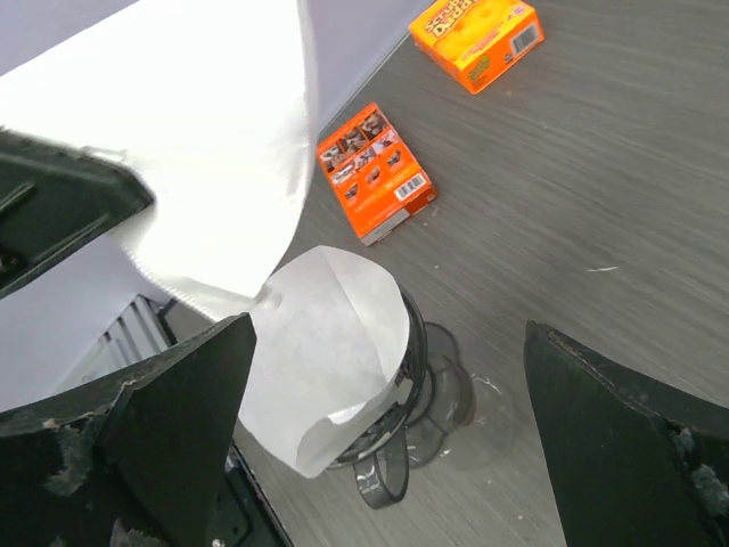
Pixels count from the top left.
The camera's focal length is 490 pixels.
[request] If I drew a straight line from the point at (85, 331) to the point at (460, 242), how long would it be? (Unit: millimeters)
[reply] 567 mm
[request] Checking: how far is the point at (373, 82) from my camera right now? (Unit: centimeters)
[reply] 68.5 cm
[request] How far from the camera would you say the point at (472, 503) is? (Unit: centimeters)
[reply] 39.4 cm
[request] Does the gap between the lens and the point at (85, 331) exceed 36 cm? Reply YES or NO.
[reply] YES
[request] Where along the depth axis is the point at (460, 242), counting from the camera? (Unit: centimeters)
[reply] 50.3 cm
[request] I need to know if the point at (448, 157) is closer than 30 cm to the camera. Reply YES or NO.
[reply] NO
